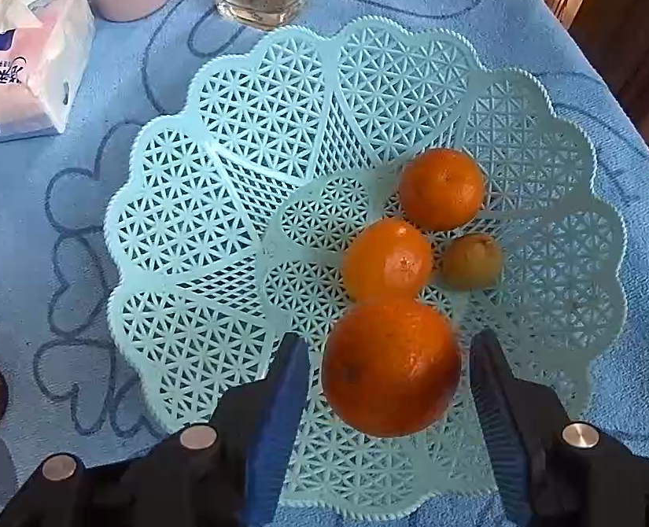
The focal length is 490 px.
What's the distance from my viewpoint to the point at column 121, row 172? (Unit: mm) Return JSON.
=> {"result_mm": 247}
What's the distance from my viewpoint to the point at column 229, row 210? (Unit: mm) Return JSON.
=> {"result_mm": 231}
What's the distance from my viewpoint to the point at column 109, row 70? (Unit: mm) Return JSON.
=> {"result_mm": 271}
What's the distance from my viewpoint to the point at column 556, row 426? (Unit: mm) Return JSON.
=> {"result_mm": 77}
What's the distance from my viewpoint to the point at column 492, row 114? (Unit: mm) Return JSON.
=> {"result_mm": 219}
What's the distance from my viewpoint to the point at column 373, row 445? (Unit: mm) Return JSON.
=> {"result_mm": 188}
